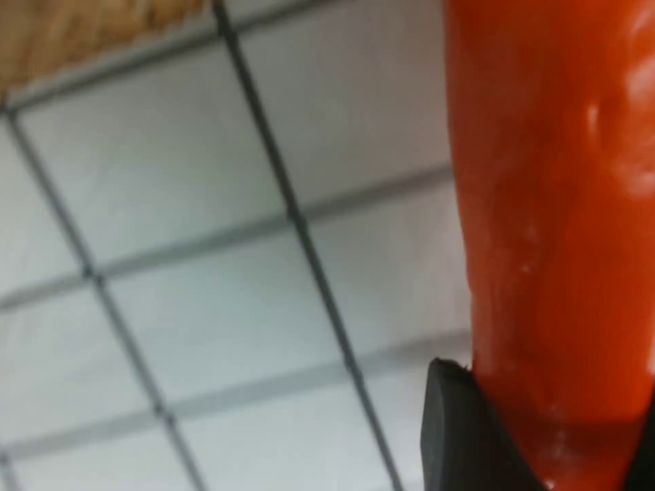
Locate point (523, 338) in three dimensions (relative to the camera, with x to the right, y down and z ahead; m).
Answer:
(0.027, 0.013, 0.085)

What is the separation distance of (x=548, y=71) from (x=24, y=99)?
0.320 feet

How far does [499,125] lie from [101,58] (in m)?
0.078

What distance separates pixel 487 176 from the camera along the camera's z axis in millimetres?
82

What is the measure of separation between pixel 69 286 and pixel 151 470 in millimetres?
50

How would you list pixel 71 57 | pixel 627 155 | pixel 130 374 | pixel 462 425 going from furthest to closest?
pixel 130 374 > pixel 71 57 > pixel 462 425 > pixel 627 155

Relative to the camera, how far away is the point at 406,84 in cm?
11.6

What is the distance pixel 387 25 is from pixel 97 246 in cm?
7.4

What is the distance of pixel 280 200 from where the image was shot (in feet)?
0.409

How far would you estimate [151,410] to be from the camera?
0.467ft

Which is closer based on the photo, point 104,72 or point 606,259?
point 606,259

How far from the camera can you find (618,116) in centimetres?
7.1

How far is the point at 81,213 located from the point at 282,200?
4.2cm

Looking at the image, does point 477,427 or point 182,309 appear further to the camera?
point 182,309

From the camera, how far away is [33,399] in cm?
14.3

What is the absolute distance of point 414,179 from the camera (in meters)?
0.122

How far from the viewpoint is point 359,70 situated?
0.116m

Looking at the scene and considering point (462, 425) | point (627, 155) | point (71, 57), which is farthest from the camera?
point (71, 57)

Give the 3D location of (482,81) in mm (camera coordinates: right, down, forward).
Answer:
(19, -20, 78)

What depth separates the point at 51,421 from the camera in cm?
14.4

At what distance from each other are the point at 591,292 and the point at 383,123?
0.178 feet

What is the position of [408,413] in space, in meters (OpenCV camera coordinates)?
(0.018, 0.038, 0.140)

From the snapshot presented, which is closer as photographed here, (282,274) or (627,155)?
(627,155)
